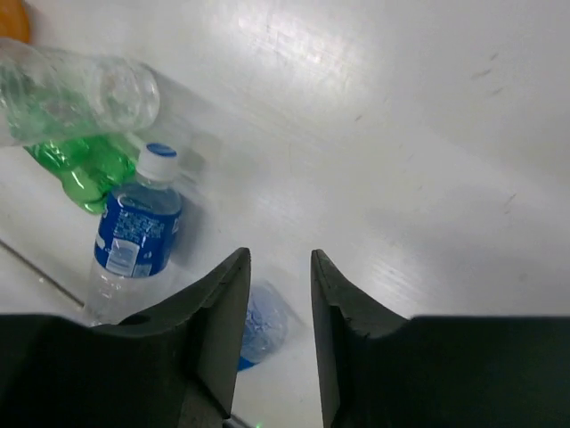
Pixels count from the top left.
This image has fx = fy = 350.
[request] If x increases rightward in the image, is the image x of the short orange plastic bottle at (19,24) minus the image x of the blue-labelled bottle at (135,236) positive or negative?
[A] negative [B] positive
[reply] [A]
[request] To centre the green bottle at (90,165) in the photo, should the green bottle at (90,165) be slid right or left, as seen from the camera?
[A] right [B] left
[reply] [A]
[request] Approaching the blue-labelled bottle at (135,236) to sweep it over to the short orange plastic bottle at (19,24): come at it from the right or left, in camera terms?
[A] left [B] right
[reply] [B]
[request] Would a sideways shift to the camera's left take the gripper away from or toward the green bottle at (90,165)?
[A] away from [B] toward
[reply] [B]
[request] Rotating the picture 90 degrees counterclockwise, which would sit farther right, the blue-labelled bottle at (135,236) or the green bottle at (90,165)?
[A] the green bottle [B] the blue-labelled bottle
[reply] [B]
